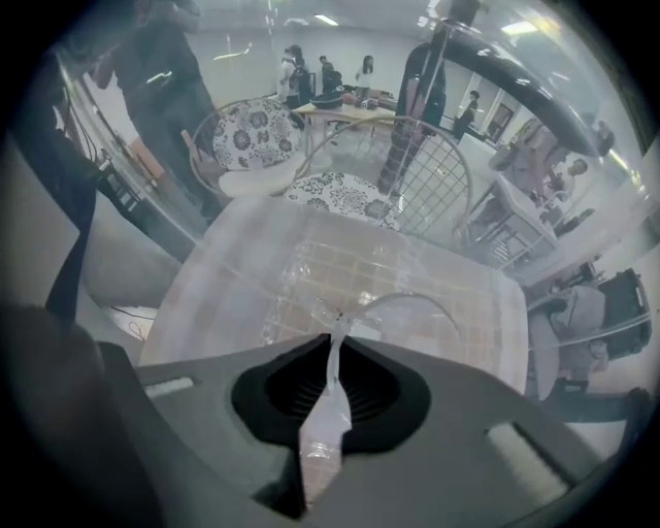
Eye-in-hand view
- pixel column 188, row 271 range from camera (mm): 187
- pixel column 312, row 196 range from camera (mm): 515
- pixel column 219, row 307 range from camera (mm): 175
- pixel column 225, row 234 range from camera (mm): 221
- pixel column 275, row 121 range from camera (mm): 580
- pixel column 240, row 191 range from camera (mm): 538
